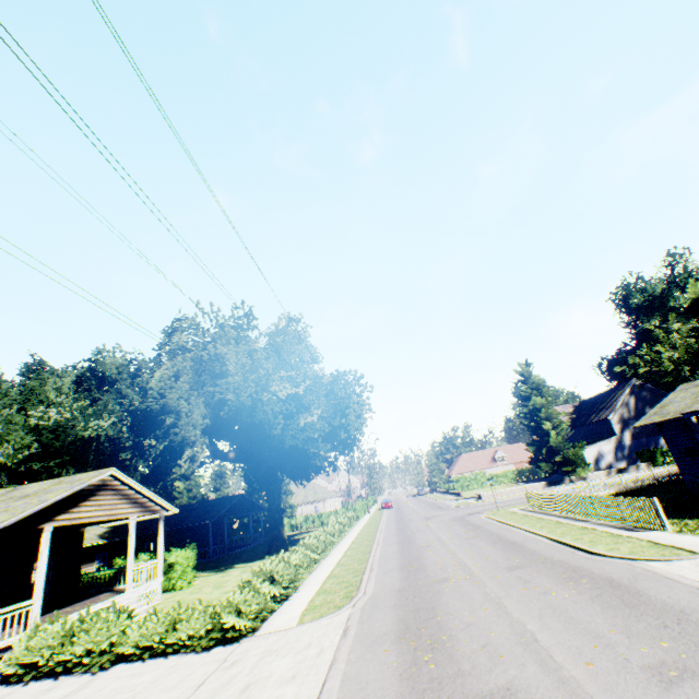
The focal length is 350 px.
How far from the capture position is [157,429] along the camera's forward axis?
92.7 feet

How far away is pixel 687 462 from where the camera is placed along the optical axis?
21.5 meters

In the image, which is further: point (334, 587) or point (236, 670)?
point (334, 587)

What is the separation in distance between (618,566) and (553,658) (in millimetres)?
6387

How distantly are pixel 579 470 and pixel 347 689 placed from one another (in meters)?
44.0

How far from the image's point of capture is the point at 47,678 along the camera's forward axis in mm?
10906

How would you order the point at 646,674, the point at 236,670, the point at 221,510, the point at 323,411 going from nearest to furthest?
1. the point at 646,674
2. the point at 236,670
3. the point at 323,411
4. the point at 221,510

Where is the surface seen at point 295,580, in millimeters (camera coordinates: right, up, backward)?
(-2499, -10678, -16156)

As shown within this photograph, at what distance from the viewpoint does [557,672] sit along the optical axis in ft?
21.0

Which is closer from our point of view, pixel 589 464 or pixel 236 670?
pixel 236 670

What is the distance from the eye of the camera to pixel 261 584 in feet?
44.5

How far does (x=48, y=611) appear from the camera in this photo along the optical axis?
16.6 m

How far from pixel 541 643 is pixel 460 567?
306 inches

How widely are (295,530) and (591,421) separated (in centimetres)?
4580

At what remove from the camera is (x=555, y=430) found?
43688mm

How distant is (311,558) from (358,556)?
10.2 feet

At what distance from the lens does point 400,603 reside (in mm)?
11602

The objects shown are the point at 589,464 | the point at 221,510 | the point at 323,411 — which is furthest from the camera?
the point at 589,464

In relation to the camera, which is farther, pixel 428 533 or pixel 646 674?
pixel 428 533

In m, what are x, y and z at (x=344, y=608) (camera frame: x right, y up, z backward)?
(-0.17, -8.88, -11.96)

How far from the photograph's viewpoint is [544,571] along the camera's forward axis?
12070 millimetres

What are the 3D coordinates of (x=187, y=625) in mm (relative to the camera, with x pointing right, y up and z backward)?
(-5177, -8803, -11156)

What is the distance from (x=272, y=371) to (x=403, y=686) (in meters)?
20.2
